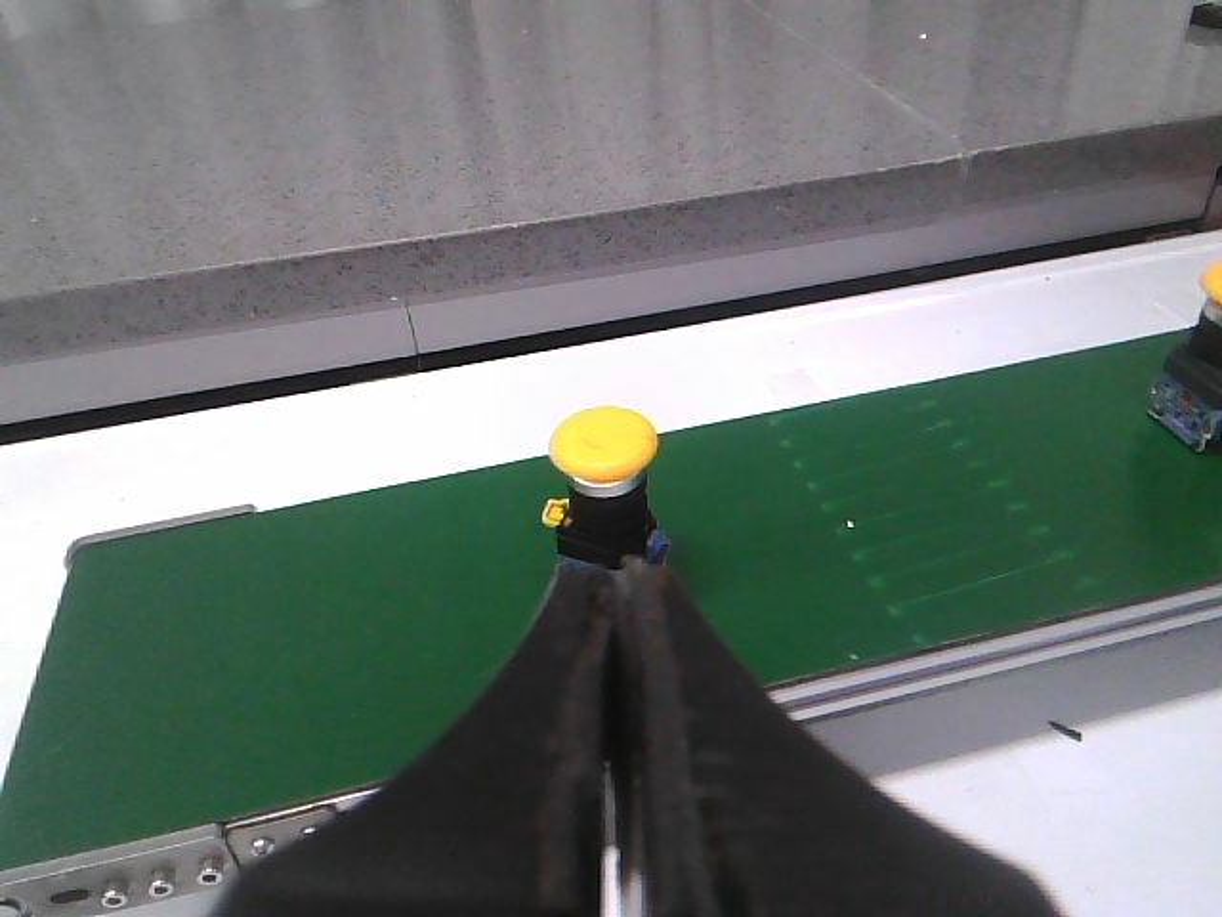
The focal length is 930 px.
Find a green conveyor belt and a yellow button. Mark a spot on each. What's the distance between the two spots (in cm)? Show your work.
Green conveyor belt: pixel (264, 660), depth ≈ 35.0 cm
Yellow button: pixel (604, 444), depth ≈ 31.9 cm
Gap in the image plane ≈ 15.0 cm
Depth gap = 35.0 - 31.9 = 3.1 cm
Straight-line distance = √(gap in the image plane² + depth gap²) = √(15.0² + 3.1²) = 15.3 cm
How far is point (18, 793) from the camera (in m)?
0.310
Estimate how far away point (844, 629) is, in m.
0.340
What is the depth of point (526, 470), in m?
0.426
